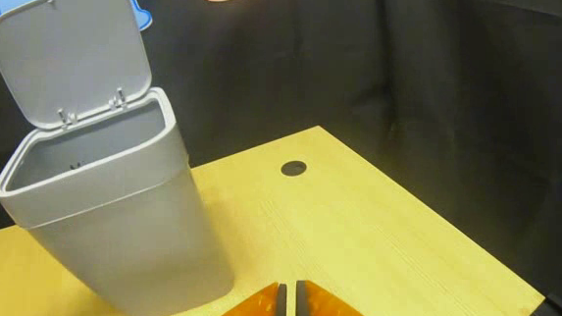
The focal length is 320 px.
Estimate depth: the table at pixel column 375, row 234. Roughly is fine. 49 cm, roughly.
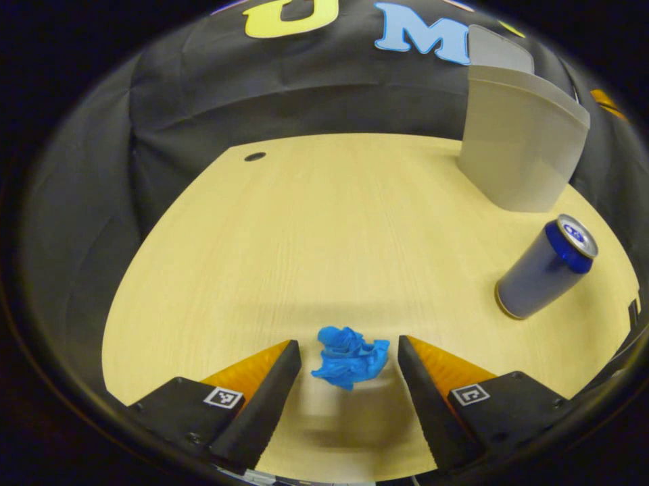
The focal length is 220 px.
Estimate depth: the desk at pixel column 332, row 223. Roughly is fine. 31 cm, roughly.
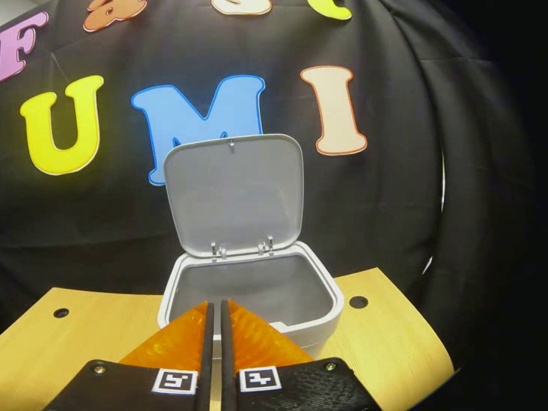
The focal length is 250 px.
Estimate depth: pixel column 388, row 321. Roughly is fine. 51 cm, roughly.
